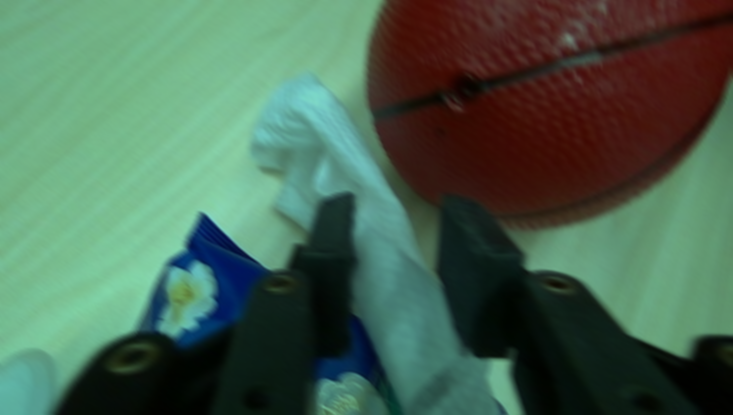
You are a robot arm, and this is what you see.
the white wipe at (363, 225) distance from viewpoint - 4.3 in
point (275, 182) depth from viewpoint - 7.7 in
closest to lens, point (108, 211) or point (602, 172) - point (602, 172)
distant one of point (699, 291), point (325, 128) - point (699, 291)
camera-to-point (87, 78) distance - 8.6 in
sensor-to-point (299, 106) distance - 5.1 in
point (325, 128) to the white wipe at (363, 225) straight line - 1.5 in
